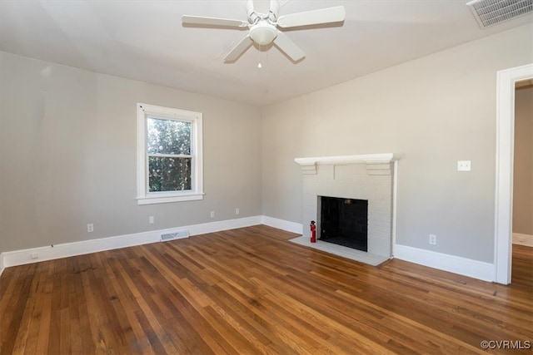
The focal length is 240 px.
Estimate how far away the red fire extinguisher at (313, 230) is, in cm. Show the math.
Edge pixels: (313, 220), (312, 243)
Real size ≈ 37.6 cm
Apparent size = √((313 - 312)² + (243 - 220)²) = 23 px
Depth = focal length · real size / apparent size = 240 · 37.6 / 23 = 392.3 cm
